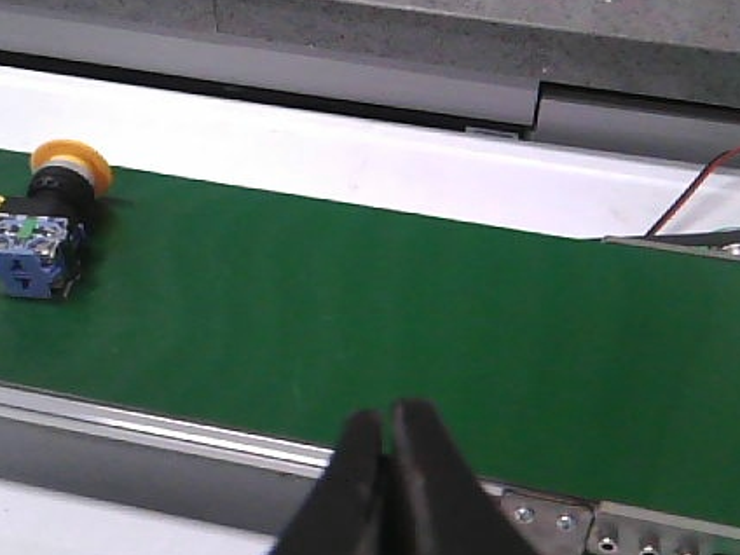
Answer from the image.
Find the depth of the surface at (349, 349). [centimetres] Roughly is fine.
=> 36 cm.
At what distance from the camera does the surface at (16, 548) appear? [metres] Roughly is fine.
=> 0.36 m.
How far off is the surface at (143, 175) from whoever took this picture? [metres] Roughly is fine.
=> 0.44 m.
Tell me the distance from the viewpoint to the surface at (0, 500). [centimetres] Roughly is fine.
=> 38 cm.
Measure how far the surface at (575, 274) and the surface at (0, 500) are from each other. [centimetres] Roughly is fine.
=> 27 cm.
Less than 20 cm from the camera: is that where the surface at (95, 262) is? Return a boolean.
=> False
